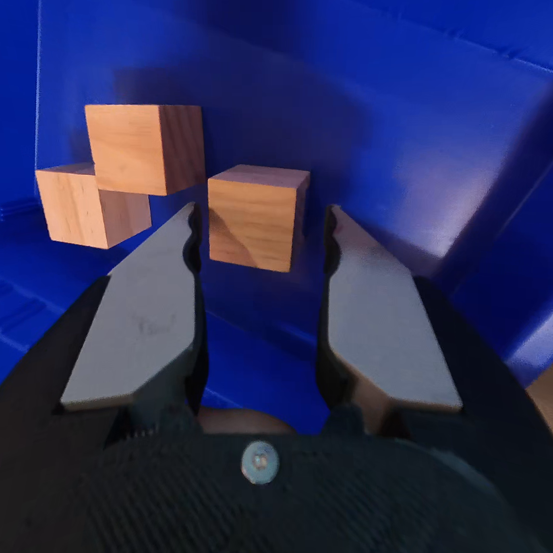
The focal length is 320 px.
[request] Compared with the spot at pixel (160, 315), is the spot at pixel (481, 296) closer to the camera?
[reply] No.
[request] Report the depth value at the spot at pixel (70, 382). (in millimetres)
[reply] 66
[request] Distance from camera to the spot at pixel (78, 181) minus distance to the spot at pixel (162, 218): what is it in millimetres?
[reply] -43
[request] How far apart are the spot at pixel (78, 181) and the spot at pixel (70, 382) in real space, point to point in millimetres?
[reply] 124
